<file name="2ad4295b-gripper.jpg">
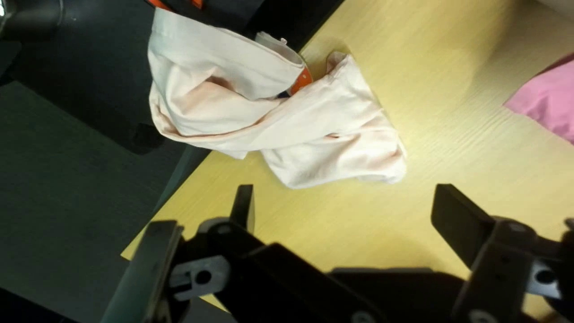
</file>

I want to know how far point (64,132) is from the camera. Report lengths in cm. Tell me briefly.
Approximately 127.3 cm.
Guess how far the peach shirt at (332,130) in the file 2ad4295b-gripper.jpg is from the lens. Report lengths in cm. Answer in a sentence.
The camera is 39.6 cm from the peach shirt at (332,130) in the file 2ad4295b-gripper.jpg.
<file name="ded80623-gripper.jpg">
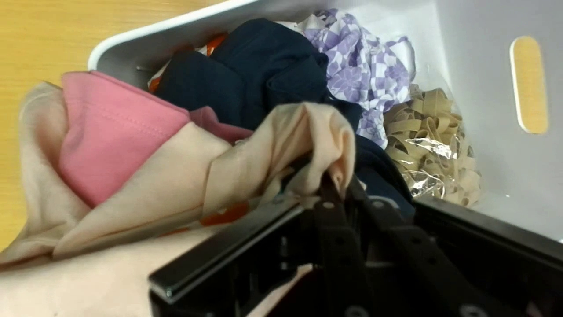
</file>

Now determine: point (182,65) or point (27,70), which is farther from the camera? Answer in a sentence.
It's point (27,70).
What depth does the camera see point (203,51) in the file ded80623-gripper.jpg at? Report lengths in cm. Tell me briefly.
28.6 cm.
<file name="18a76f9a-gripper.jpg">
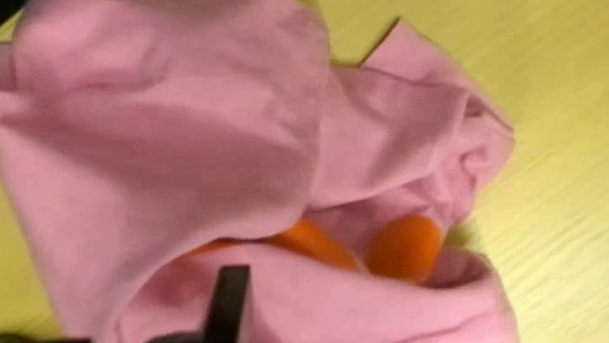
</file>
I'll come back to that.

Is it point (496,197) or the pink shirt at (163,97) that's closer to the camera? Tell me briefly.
The pink shirt at (163,97).
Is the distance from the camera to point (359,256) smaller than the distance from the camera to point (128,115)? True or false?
false
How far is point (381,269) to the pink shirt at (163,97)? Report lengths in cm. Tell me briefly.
12.5 cm
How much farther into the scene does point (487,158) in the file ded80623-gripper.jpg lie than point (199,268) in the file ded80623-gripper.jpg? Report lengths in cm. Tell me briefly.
33.2 cm behind.
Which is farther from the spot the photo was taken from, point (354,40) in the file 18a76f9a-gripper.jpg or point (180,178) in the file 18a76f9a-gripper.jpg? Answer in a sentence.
Point (354,40) in the file 18a76f9a-gripper.jpg lies farther out.
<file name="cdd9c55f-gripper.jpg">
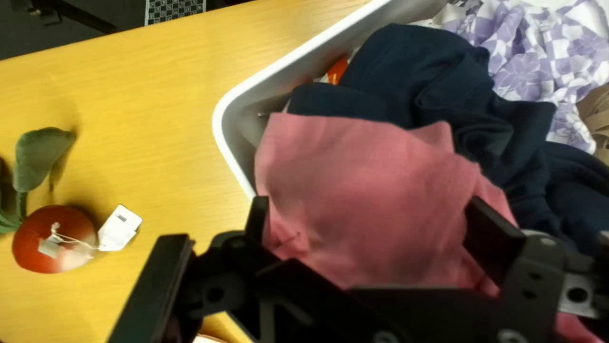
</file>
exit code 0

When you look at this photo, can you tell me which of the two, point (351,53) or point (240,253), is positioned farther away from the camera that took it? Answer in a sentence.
It would be point (351,53).
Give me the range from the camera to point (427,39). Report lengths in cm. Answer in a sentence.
The depth is 20.9 cm.
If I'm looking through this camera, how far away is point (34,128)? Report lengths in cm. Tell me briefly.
42.3 cm or so.
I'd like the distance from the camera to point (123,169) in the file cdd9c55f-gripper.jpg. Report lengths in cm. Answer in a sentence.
Point (123,169) in the file cdd9c55f-gripper.jpg sits about 41.7 cm away.
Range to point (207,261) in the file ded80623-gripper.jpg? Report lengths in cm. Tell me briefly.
Close to 9.1 cm.
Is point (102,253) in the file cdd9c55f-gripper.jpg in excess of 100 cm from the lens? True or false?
false
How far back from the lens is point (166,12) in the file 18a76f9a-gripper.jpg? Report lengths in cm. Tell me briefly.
Close to 27.4 cm.
